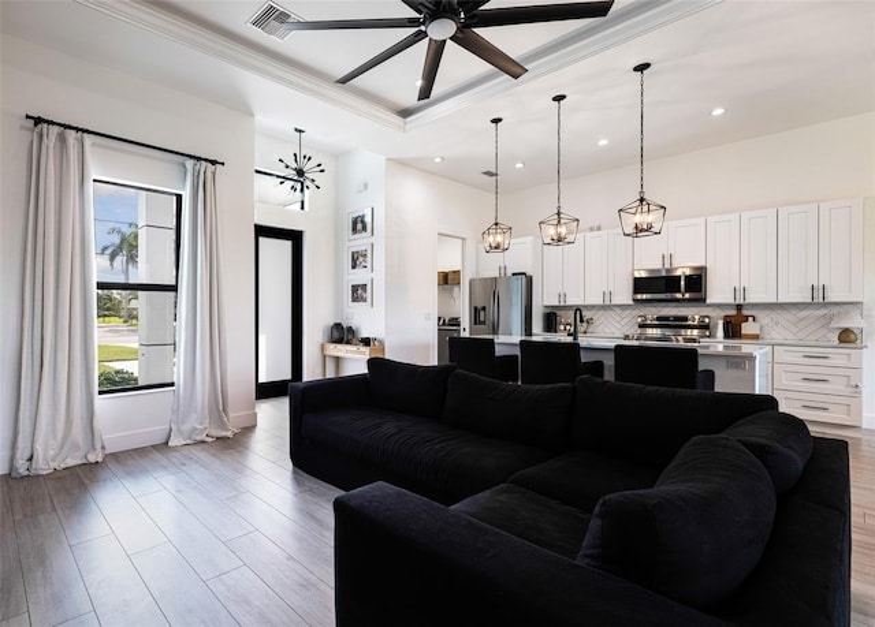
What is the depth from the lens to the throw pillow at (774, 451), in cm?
132.2
